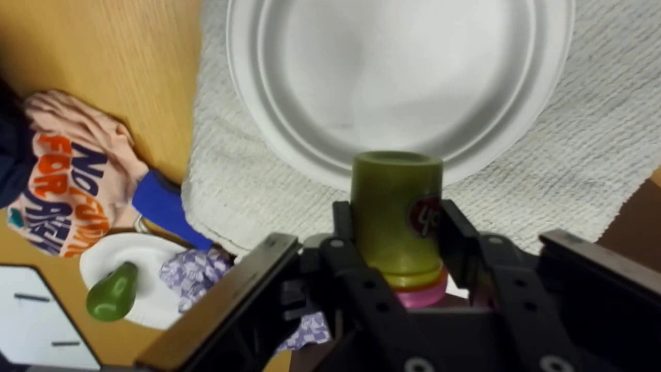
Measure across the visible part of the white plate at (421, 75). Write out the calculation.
True size ~ 16.9 cm
Opposite edges: (238, 94), (549, 94)
Size in the image = 549 - 238 = 311 px
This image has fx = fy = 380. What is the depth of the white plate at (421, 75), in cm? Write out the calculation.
Depth = focal length * true size / size in the image = 380 * 16.9 / 311 = 20.6 cm
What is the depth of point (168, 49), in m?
0.380
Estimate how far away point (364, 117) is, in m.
0.226
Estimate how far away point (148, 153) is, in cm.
44.3
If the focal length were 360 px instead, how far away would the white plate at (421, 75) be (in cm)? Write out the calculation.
Depth = focal length * true size / size in the image = 360 * 16.9 / 311 = 19.6 cm
